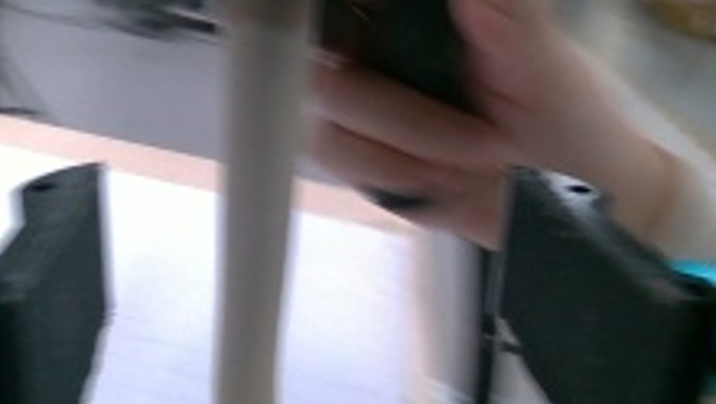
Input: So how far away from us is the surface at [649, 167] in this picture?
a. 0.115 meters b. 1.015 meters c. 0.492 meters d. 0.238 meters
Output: d. 0.238 meters
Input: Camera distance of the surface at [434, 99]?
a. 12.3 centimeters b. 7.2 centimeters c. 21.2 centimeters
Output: c. 21.2 centimeters
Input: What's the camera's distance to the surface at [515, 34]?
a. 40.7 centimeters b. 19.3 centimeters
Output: b. 19.3 centimeters
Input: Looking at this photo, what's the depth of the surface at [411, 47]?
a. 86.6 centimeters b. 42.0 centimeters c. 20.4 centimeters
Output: c. 20.4 centimeters
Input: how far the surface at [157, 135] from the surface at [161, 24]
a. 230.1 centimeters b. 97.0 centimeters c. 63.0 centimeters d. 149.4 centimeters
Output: d. 149.4 centimeters
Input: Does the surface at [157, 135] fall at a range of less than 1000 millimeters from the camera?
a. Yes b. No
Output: b. No
